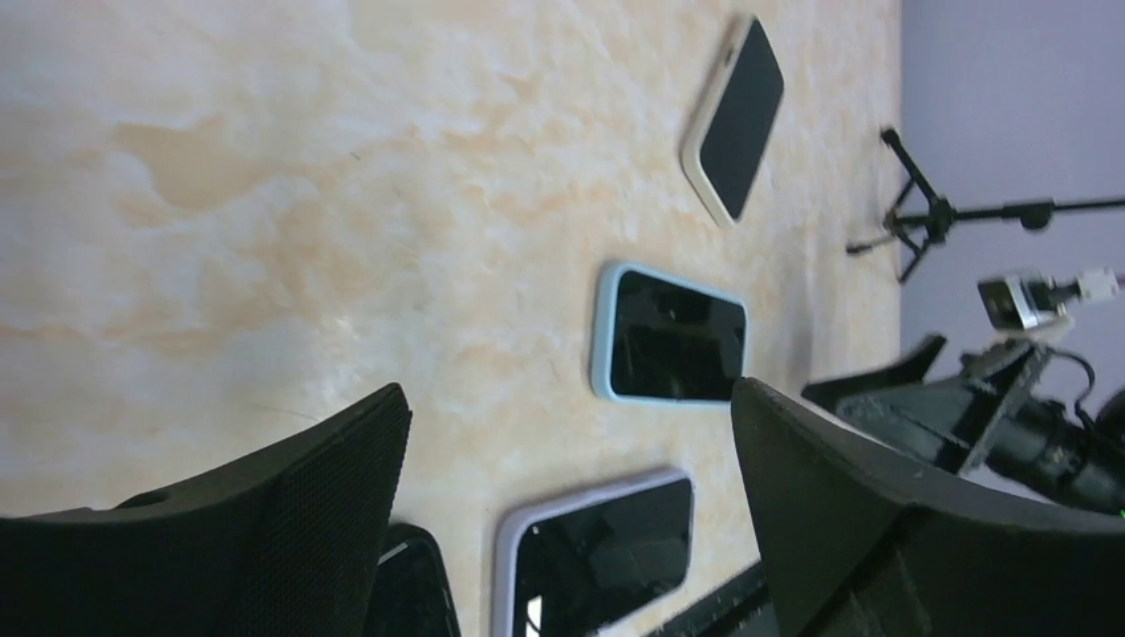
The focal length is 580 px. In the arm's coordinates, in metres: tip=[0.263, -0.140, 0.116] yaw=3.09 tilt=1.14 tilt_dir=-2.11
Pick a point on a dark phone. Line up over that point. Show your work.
Dark phone: pixel (677, 325)
Going straight down, the gripper lands at: (380, 379)
Gap right in the image ≈ 0.184 m
Gap up in the image ≈ 0.028 m
Image right, in the arm's axes = (cos(yaw), sin(yaw)) = (cos(3.09), sin(3.09)) = (-0.999, 0.052)
Image up, in the arm's axes = (-sin(yaw), cos(yaw)) = (-0.052, -0.999)
Move = gap right × image right + gap up × image up = 0.184 × (-0.999, 0.052) + 0.028 × (-0.052, -0.999) = (-0.185, -0.018) m
New position = tip + move = (0.263, -0.140) + (-0.185, -0.018) = (0.078, -0.158) m
Length of the move = √((-0.185)² + (-0.018)²) = 0.186 m
Lined up before the move (within 0.02 m)? 0.186 ≥ 0.02, so no
